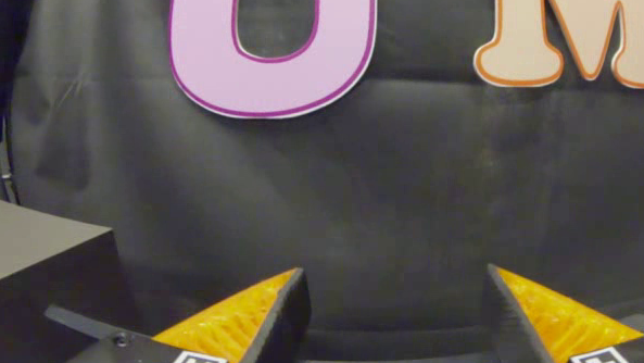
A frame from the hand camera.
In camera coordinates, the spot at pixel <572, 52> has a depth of 29 centimeters.
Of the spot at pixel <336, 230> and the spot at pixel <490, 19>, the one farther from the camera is the spot at pixel <336, 230>.
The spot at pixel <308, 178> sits 39 centimeters from the camera.
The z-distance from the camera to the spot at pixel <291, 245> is 41 centimeters.
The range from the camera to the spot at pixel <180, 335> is 10 centimeters.
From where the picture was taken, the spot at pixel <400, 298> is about 41 centimeters away.
